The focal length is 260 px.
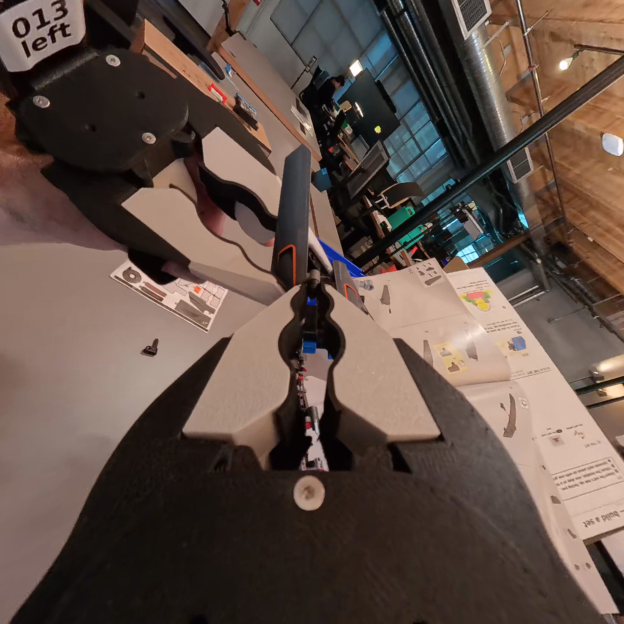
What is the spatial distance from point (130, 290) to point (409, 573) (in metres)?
0.427

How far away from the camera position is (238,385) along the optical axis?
0.076 metres

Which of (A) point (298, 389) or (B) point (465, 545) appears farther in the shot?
(A) point (298, 389)

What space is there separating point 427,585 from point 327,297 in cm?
9.3

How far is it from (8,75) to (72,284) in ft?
0.892

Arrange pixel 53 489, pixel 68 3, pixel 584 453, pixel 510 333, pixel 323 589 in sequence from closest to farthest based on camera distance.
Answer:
1. pixel 323 589
2. pixel 68 3
3. pixel 53 489
4. pixel 584 453
5. pixel 510 333

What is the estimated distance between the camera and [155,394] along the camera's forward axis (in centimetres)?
32.2

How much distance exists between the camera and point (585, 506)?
1.151 feet

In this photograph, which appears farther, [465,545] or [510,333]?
[510,333]

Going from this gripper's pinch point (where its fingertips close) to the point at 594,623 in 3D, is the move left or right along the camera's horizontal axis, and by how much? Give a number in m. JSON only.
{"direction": "right", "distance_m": 0.041}

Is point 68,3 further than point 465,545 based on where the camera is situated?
Yes

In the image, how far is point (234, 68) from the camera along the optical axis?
137.1 centimetres

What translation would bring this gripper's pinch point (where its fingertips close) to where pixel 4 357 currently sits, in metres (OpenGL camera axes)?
(-0.288, -0.057, -0.092)

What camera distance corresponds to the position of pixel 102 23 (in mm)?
598

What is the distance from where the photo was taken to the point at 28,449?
227 millimetres

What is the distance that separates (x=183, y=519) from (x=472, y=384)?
0.454 metres

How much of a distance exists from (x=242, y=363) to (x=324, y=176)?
1578mm

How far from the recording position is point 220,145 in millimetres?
146

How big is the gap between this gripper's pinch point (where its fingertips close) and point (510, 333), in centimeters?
49.5

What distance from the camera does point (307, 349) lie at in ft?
0.474

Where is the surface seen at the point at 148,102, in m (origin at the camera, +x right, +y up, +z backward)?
(-0.082, 0.105, -0.132)

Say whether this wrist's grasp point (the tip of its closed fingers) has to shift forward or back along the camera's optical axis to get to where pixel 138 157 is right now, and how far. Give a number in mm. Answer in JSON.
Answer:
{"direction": "back", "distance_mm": 26}

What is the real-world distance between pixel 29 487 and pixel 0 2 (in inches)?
12.17

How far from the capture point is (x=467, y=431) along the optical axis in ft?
0.212

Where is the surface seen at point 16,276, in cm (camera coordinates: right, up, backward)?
(-31.8, 3.9, -28.2)

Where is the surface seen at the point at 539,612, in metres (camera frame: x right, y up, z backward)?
(0.032, -0.043, -0.037)

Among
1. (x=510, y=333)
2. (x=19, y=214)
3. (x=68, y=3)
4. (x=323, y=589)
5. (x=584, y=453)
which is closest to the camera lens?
(x=323, y=589)
